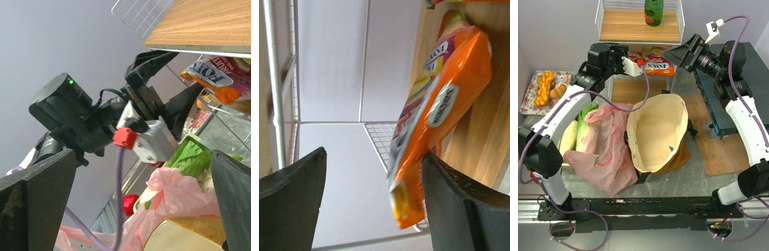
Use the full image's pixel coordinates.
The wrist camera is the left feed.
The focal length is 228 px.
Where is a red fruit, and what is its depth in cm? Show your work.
Position in the image: (130, 204)
Endpoints: (125, 214), (132, 194)
Span in the image = sqrt((132 - 125)^2 + (214 - 194)^2) = 21 px
Physical span: about 7.0 cm
Distance = focal length * physical span / span in the image = 228 * 7.0 / 21 = 76.0 cm
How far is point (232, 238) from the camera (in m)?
0.11
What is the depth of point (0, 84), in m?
0.68
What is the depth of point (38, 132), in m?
0.76
